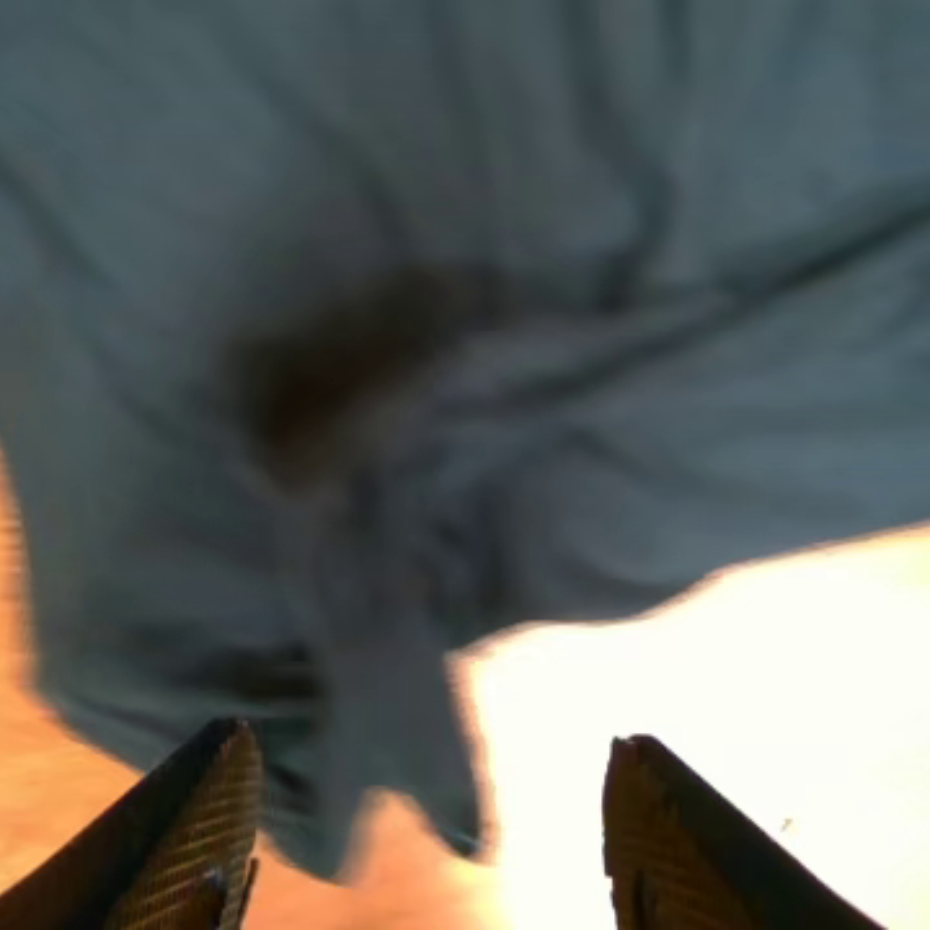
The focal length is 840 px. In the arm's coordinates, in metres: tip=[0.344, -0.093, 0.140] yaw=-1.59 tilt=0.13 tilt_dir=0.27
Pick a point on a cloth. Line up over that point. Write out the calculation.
Cloth: at (729, 269)
Spot straight below the gripper: (455, 417)
Gap right in the picture ~ 0.070 m
Gap up in the picture ~ 0.041 m
Picture right, in the arm's axes = (cos(yaw), sin(yaw)) = (cos(-1.59), sin(-1.59)) = (-0.019, -1.000)
Picture up, in the arm's axes = (-sin(yaw), cos(yaw)) = (1.000, -0.019)
Move = gap right * picture right + gap up * picture up = 0.070 * (-0.019, -1.000) + 0.041 * (1.000, -0.019) = (0.040, -0.071) m
Target = tip + move = (0.344, -0.093) + (0.040, -0.071) = (0.384, -0.164) m
Length of the move = sqrt(0.040**2 + (-0.071)**2) = 0.081 m
Lined up before the move (within 0.02 m)? 0.081 >= 0.02, so no
